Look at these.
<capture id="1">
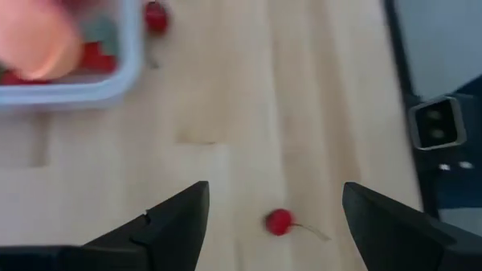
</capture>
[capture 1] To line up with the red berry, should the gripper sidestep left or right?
Left
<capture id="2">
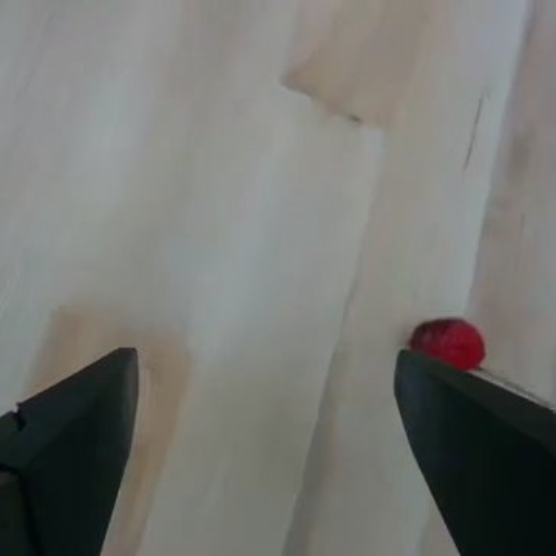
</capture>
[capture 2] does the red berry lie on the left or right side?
Right
